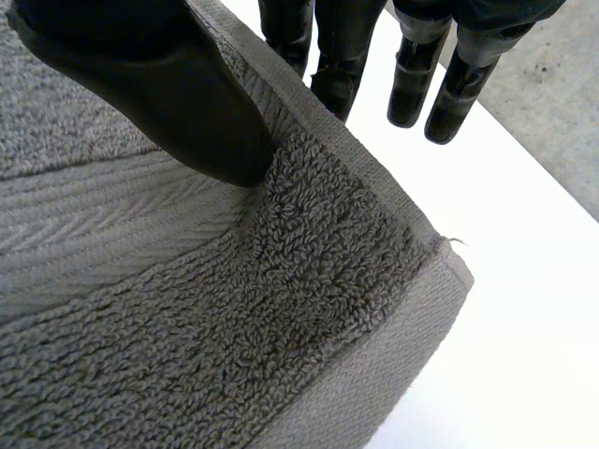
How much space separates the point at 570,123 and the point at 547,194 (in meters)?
0.10

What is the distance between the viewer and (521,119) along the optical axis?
488mm

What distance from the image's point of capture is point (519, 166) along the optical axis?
0.44 metres

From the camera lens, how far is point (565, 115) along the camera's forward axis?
17.89 inches

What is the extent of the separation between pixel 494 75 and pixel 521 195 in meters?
0.20

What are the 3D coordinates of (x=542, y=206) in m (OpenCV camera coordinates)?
(0.274, -0.017, 0.407)

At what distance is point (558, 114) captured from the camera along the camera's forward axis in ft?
1.51

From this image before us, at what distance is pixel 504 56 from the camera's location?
488 mm

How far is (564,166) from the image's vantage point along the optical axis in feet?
1.52

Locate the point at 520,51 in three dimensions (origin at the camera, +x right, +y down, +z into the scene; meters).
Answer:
(0.292, -0.221, 0.474)

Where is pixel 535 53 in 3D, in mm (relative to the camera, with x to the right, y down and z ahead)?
(305, -214, 464)

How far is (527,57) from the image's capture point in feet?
1.54

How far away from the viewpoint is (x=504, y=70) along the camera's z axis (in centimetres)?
49.1

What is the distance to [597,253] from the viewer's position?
396 mm
